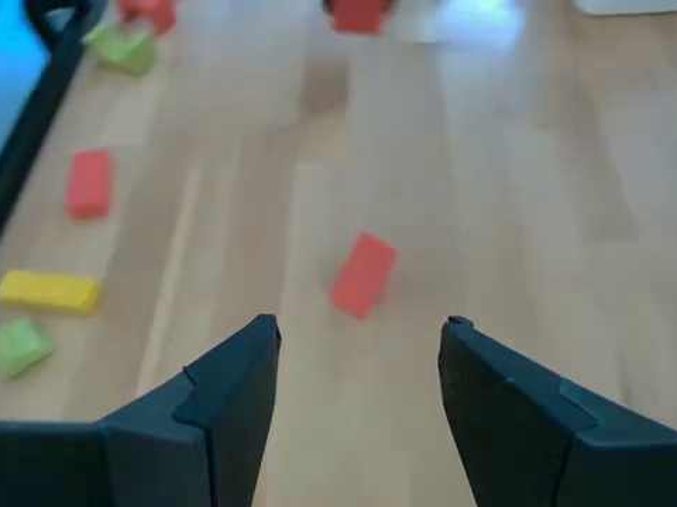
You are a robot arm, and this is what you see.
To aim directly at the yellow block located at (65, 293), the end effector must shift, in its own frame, down.
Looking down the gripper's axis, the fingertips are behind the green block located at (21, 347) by 179 mm.
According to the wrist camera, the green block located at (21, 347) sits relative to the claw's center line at 111 mm down.
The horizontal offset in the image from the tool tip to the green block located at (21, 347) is 216 mm to the left.
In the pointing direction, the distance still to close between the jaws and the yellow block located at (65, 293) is 211 mm.
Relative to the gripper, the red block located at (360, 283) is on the right.
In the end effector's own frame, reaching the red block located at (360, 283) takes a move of 21 mm to the right, 75 mm down and 210 mm forward.
